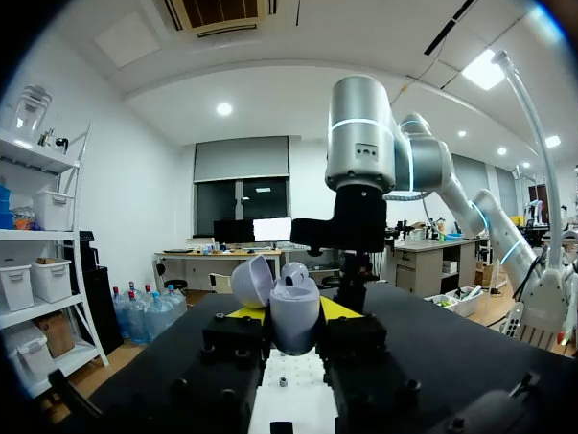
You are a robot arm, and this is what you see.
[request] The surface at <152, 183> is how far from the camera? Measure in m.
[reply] 2.244
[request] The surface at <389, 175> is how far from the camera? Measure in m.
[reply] 0.217
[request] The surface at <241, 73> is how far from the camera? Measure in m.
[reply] 1.539
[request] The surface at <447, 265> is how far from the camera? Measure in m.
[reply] 1.587
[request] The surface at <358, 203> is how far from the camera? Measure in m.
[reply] 0.224
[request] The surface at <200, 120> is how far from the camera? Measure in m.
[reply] 2.277
